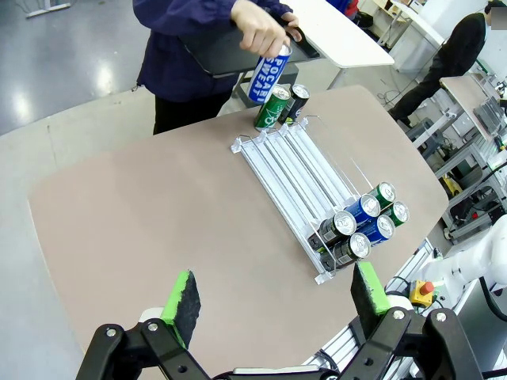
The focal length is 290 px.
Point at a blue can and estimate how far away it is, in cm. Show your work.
Location: (365, 209)
Opposite edges: (358, 200), (372, 219)
Span in the image = √((372 − 358)² + (219 − 200)²) = 24 px
Physical span ≈ 4.7 cm
Depth = focal length × physical span / span in the image = 290 × 4.7 / 24 = 56.8 cm
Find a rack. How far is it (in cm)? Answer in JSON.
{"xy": [309, 189], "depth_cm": 69.8}
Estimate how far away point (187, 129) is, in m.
0.670
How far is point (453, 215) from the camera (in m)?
2.030
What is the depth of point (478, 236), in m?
1.806
